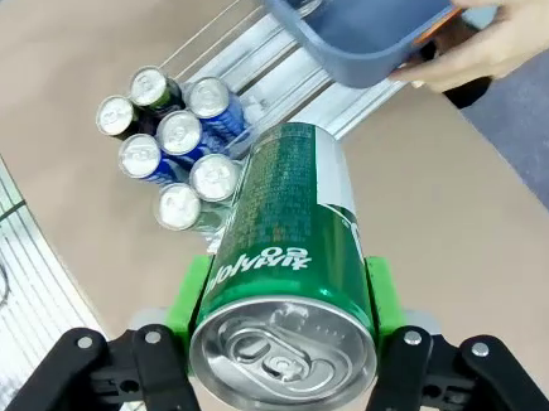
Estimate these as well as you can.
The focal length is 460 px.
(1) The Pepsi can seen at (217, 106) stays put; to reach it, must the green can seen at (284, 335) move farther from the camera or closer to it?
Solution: farther
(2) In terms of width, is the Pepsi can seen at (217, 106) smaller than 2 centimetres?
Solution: No
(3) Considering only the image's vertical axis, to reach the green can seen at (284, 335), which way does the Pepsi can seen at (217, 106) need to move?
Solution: down
